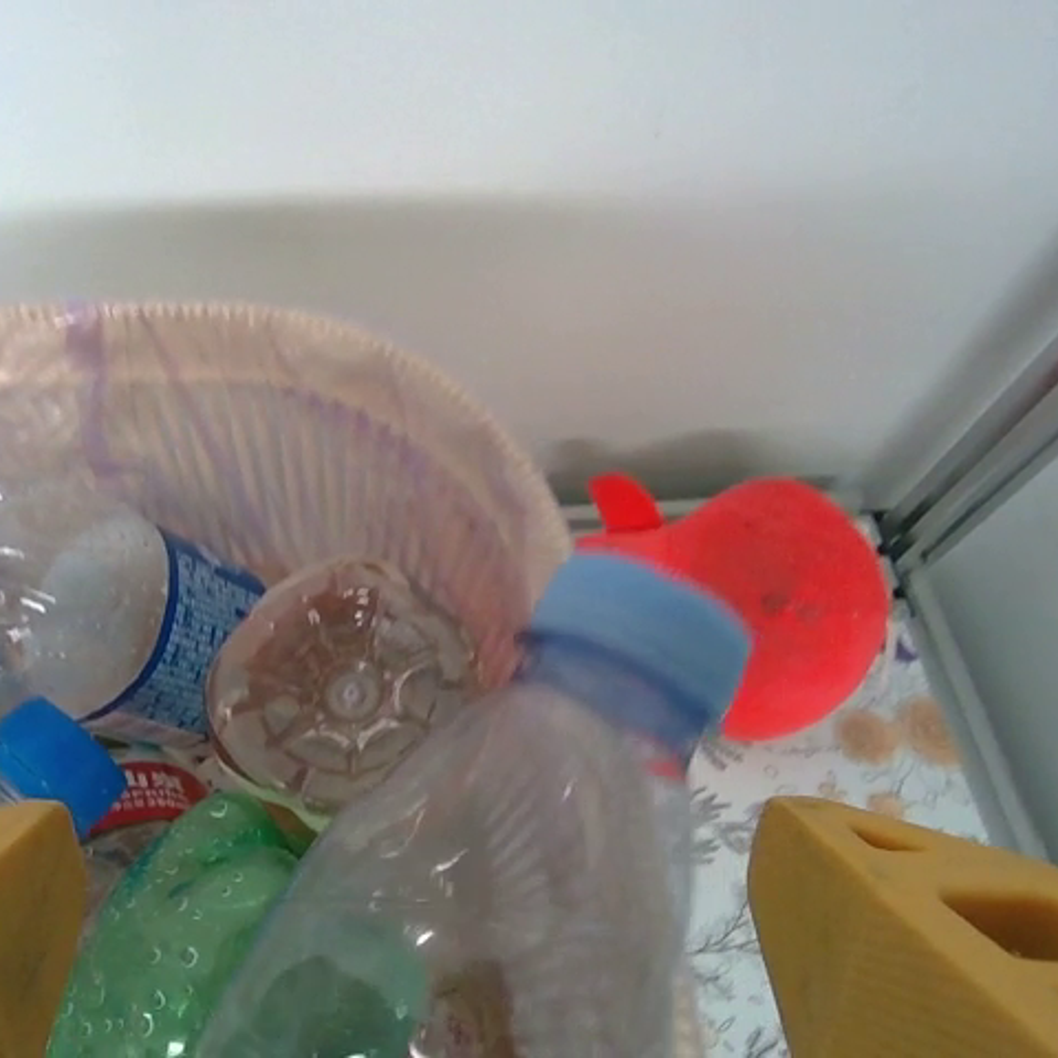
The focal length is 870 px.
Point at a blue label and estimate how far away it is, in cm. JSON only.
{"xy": [214, 596], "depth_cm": 22.4}
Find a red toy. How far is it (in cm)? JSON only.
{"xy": [772, 549], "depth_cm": 40.3}
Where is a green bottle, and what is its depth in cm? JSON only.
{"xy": [175, 931], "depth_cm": 14.4}
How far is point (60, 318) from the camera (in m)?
0.19
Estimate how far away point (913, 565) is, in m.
0.54
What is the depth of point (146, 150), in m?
0.34
